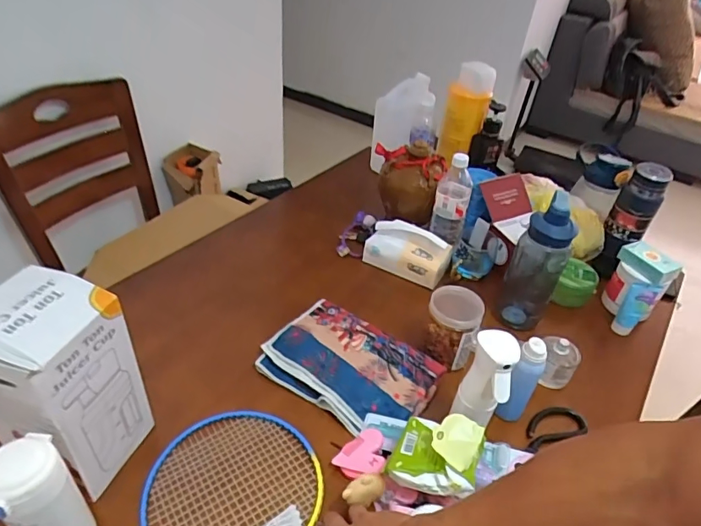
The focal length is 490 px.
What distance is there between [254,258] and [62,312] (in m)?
0.480

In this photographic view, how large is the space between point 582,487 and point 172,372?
616 millimetres

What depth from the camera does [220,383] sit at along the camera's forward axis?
0.771 m

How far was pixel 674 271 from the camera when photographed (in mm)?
874

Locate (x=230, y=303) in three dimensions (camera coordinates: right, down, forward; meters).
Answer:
(-0.219, 0.073, 0.888)

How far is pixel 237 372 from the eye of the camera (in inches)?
31.30

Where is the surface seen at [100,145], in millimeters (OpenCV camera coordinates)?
(-676, -319, 1316)

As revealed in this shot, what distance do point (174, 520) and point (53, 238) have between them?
3.316ft

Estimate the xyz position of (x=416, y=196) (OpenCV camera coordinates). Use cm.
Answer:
(13.8, -13.8, 101.5)

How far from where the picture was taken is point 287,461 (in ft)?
2.170

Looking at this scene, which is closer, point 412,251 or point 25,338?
point 25,338

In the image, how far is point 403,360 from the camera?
0.780 m

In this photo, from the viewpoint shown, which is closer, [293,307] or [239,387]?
[239,387]

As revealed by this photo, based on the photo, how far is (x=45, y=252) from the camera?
132.5 cm

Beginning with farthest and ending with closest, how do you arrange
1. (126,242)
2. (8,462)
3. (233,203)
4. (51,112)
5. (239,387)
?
(233,203)
(126,242)
(51,112)
(239,387)
(8,462)

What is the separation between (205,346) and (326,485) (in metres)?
0.319

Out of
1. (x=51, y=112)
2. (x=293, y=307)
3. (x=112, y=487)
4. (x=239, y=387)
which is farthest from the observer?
(x=51, y=112)

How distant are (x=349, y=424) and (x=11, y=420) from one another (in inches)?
16.38

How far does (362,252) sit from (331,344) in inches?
10.98

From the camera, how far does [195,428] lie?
688mm

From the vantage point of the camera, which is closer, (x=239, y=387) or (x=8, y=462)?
(x=8, y=462)

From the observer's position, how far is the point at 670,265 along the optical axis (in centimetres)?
87.3

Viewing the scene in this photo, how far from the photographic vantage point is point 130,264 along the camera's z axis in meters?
1.343
